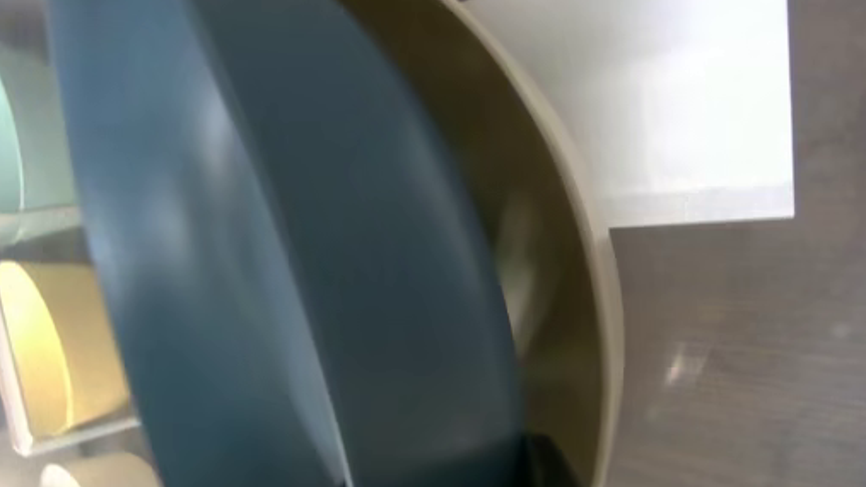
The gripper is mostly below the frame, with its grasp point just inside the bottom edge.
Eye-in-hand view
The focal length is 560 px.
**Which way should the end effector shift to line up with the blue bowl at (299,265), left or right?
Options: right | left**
left

